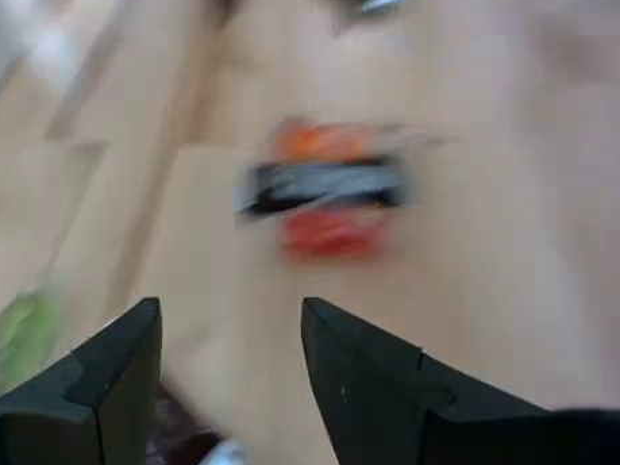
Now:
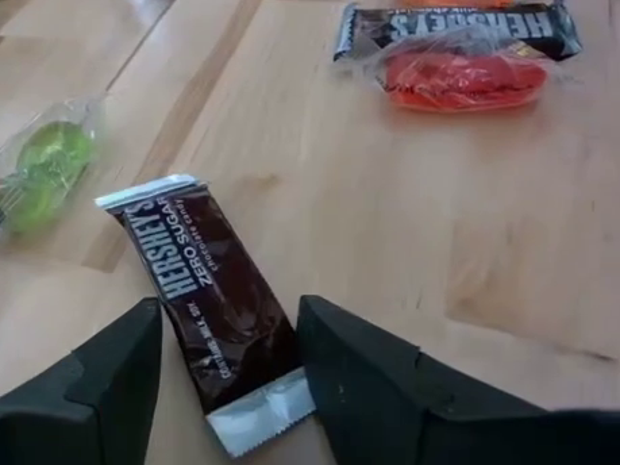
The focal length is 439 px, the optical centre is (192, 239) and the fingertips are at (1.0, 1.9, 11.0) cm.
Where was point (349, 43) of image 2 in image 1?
[250, 200]
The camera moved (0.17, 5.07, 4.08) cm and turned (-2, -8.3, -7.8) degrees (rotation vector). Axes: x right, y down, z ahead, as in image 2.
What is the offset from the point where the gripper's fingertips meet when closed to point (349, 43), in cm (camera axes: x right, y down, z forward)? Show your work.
Same point in image 1: (250, 200)
Lens distortion: small
With the camera's turn undone = (250, 200) rotated by (2, 8.3, 7.8) degrees = (323, 196)
Disparity in y = 196 − 43 = 153 px
Pixels from centre = 196 − 239 = -43 px
Depth = (focal length × move down − pixels from centre × move ahead) ÷ disparity = (439 × 5.07 − (-43) × 4.08) ÷ 153 = (2225.73 − (-175.44)) ÷ 153 = 2401.17 ÷ 153 = 15.7 cm
Right of the camera = (x − centre x) × depth ÷ focal length = (349 − 192) × 15.7 ÷ 439 = 5.6 cm
Down from the camera = (y − centre y) × depth ÷ focal length = (43 − 239) × 15.7 ÷ 439 = -7.0 cm
From the fingertips = (right, down, depth) − fingertips = (5.6, -7.0, 15.7) − (1.0, 1.9, 11.0) = (4.6, -8.9, 4.7) cm
Would closing now pinch that exact spot? no
